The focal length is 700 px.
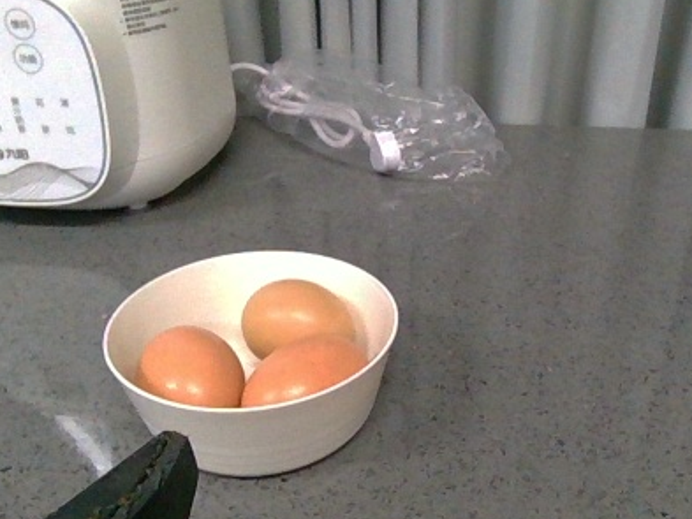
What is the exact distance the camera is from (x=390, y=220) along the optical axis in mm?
492

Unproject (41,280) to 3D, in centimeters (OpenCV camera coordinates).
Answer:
(-17.9, 1.3, 43.1)

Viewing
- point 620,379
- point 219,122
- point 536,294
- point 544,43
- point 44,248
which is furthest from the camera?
point 544,43

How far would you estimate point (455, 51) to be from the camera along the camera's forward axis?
0.672 m

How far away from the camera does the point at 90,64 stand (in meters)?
0.425

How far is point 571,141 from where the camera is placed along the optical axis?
0.640 metres

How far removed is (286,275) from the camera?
342 mm

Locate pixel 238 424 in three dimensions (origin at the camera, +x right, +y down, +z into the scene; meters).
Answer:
(-0.037, 0.058, 0.247)

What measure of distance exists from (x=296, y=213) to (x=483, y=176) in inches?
6.28

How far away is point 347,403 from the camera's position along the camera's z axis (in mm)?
265

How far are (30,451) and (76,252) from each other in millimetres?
189

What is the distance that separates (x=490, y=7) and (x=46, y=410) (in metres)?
0.540

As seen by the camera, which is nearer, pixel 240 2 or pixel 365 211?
pixel 365 211

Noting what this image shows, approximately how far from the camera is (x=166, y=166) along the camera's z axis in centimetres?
49.0

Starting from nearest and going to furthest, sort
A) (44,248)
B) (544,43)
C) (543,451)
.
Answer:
(543,451)
(44,248)
(544,43)

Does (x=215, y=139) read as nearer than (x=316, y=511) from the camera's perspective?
No

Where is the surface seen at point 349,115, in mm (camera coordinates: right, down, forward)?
(4, -124, 615)

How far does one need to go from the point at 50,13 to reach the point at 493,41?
417 mm

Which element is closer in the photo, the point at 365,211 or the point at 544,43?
the point at 365,211

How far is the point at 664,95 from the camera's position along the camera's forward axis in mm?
686

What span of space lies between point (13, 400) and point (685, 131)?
24.40 inches

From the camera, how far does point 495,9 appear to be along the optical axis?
2.195 ft

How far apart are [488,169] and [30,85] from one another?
0.327m
